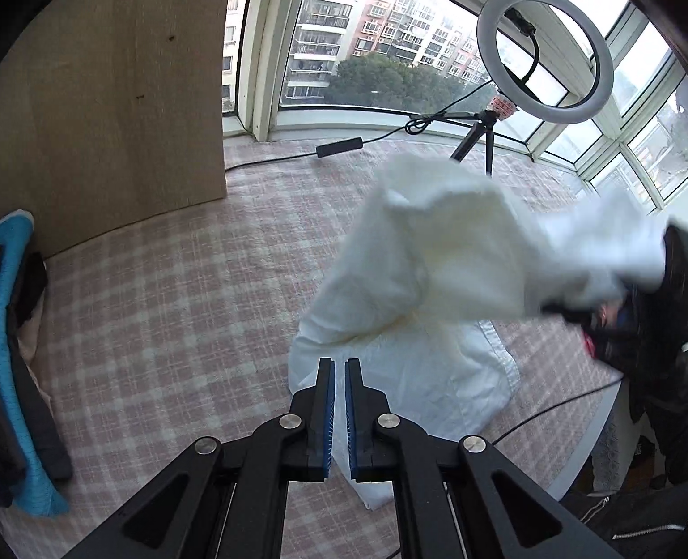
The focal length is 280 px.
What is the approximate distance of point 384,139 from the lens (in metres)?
0.49

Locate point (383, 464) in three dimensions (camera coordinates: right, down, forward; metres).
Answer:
(0.010, 0.047, 0.058)

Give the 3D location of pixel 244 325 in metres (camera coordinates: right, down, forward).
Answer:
(-0.103, 0.047, 0.272)

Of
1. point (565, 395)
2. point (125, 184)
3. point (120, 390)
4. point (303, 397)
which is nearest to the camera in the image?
point (303, 397)

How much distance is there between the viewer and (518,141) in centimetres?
77.0

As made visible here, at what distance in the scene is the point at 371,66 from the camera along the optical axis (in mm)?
400

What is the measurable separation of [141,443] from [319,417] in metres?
0.25

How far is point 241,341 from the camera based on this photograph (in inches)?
10.38

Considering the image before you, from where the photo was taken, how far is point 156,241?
0.28 metres

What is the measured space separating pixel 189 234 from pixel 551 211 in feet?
2.86

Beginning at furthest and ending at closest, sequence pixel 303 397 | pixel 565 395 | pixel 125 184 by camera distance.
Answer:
pixel 565 395 → pixel 125 184 → pixel 303 397

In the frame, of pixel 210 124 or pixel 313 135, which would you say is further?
pixel 313 135

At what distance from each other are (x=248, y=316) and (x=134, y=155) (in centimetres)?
23.6

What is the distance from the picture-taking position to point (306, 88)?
1.313 ft

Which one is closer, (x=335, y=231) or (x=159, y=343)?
(x=159, y=343)

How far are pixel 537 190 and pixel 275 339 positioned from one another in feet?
2.70

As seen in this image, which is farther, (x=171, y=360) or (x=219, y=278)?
(x=219, y=278)

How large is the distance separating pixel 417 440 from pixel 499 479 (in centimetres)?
2.6

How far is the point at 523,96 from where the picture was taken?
0.32 m

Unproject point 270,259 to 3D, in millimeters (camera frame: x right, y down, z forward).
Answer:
(-85, -24, 314)

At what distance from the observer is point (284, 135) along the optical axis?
419 millimetres

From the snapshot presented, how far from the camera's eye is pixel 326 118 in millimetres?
454

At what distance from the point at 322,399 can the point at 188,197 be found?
1.097 ft
